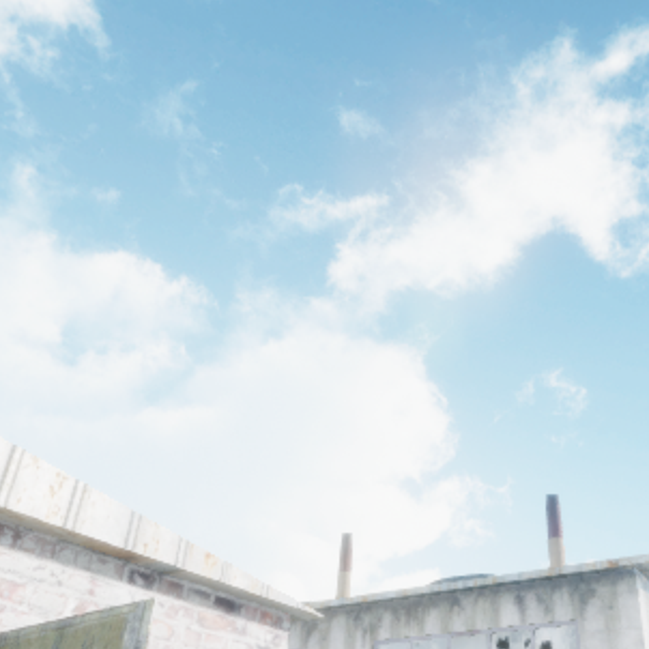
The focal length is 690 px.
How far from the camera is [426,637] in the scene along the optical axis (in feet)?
53.2

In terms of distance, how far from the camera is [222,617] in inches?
250

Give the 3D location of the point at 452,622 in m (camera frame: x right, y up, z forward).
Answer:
(3.22, -7.51, 15.95)

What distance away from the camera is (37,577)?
5.20m

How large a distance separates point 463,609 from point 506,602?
117 cm

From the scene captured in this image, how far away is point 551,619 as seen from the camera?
14.4 metres

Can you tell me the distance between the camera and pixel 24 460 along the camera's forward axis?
5.20 meters

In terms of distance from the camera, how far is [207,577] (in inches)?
239

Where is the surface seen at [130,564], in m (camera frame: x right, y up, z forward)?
(-1.60, -2.08, 5.82)

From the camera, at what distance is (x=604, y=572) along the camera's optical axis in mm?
14241

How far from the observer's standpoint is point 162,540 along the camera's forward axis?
5.85 metres

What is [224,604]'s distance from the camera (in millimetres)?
6422

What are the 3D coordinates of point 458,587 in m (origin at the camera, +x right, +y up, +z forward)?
(3.36, -6.60, 15.91)

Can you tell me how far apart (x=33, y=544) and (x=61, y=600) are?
0.48 meters
